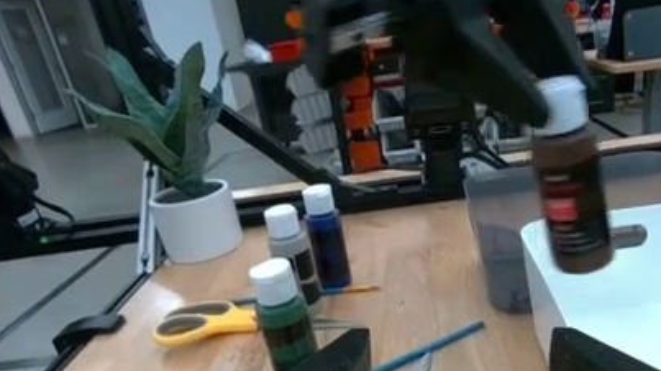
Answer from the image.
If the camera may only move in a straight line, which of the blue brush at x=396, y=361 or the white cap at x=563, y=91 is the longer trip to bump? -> the blue brush
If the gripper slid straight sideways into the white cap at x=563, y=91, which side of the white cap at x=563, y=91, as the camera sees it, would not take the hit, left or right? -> right
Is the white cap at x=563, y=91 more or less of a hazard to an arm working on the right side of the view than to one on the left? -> more
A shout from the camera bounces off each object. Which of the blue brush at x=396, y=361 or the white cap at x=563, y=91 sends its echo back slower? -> the blue brush
